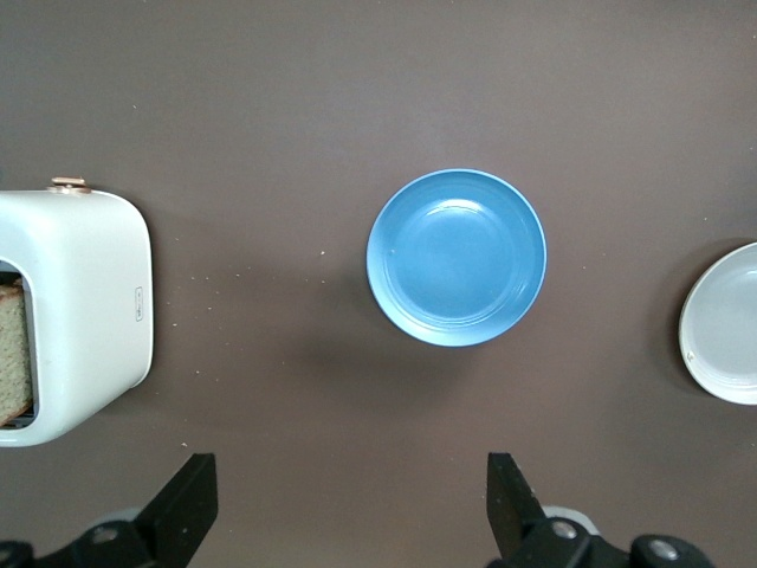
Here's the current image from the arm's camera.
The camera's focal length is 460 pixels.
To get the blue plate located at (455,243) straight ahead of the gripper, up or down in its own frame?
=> up
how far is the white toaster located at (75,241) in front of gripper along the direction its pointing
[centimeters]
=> about 23.9 centimeters
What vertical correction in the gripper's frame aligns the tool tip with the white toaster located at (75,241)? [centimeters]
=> 8.3 centimeters up
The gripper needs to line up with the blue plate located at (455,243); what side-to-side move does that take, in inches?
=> 3.7 inches to the right
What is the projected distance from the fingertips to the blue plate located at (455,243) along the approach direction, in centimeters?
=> about 36.8 centimeters
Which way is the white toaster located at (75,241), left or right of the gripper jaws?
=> left
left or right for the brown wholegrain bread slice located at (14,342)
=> left
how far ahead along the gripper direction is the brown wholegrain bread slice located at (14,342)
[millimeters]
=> about 214 millimeters
